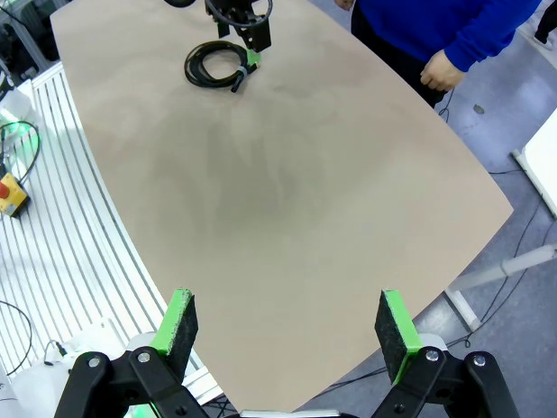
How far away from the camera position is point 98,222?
2.070 ft

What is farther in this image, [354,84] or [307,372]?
[354,84]

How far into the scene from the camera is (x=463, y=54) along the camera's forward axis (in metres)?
0.596

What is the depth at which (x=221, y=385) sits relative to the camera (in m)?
0.405

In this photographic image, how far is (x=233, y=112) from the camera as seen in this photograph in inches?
22.22

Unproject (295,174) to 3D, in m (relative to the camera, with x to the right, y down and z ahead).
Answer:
(0.027, -0.056, 0.524)

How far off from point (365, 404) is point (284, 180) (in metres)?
1.134

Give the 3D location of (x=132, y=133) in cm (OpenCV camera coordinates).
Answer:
(-26.7, -13.8, 54.5)

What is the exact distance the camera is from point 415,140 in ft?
1.824

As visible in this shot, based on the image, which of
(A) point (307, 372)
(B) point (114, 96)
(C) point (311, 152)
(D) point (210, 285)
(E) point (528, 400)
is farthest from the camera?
(E) point (528, 400)

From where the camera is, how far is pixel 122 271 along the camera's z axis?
0.596m

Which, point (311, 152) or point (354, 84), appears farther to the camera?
point (354, 84)

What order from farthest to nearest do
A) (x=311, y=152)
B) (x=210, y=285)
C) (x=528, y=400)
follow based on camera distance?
(x=528, y=400) → (x=311, y=152) → (x=210, y=285)

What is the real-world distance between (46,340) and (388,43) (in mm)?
1114

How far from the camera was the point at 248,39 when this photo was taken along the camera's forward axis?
0.449 metres

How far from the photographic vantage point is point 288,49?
0.628m

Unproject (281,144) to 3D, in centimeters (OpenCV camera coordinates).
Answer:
(0.5, -10.9, 54.3)

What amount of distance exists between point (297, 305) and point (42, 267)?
1.889ft

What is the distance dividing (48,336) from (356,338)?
621 mm

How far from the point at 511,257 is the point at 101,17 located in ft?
6.493

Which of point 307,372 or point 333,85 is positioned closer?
point 307,372

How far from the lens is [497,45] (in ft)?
1.748

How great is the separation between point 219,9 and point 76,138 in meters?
0.528
